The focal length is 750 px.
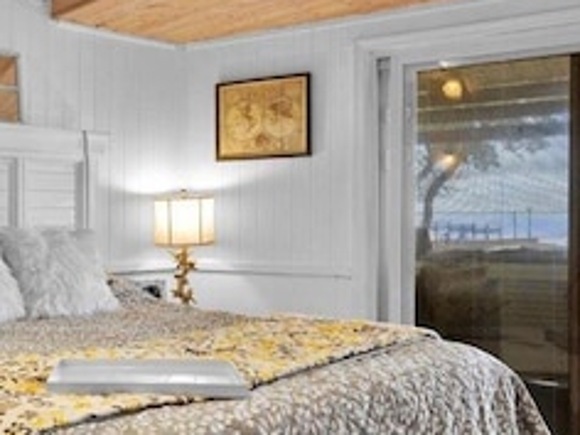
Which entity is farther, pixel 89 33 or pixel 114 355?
pixel 89 33

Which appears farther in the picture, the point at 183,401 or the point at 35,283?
the point at 35,283

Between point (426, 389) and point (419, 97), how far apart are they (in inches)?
99.1

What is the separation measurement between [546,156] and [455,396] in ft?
7.03

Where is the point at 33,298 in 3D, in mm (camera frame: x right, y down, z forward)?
(-1011, 319, 2806)

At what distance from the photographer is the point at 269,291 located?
4398mm

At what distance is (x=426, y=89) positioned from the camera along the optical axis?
13.9 feet

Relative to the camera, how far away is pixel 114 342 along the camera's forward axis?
237 cm

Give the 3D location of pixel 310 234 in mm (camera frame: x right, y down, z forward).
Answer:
(86, 101, 4292)

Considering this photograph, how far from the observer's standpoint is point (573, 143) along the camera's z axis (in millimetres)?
3868

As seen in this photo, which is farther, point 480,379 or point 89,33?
point 89,33

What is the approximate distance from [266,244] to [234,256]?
228 millimetres

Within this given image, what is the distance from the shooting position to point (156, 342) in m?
2.18

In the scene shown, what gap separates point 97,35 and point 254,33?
3.04 feet

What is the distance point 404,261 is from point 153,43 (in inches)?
73.9

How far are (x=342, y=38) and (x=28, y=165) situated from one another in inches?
71.9

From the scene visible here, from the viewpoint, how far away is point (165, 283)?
4.45 meters

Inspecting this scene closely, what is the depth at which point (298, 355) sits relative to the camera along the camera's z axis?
1.96 metres

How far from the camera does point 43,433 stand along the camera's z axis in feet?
4.00

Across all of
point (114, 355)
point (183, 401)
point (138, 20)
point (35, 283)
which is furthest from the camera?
point (138, 20)

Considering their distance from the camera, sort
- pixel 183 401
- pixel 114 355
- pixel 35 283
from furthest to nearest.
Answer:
pixel 35 283 → pixel 114 355 → pixel 183 401

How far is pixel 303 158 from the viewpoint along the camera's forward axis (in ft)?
14.2

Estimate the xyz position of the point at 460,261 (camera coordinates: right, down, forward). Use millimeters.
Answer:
(826, 237, 4130)
